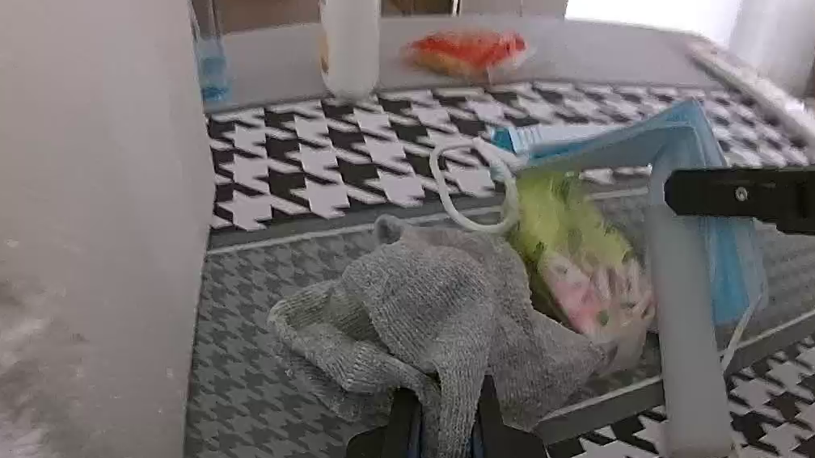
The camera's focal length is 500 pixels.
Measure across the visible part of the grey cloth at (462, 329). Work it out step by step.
Physical size ≈ 6.1 cm
Edge pixels: (355, 419), (527, 277)
Size in pixels = √((527 - 355)² + (419 - 277)²) = 223 px
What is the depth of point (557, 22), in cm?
46.5
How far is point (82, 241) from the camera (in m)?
0.084
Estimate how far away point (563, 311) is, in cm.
16.0
